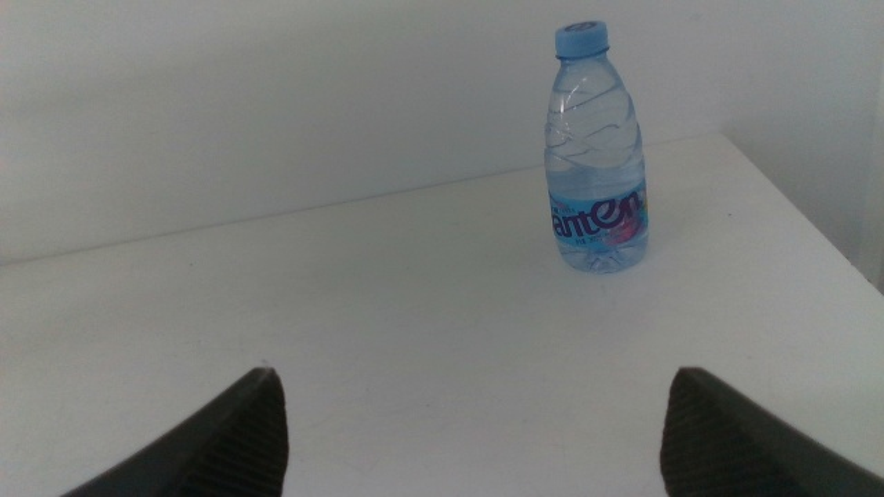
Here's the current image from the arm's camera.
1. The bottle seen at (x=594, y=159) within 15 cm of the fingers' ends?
Nope.
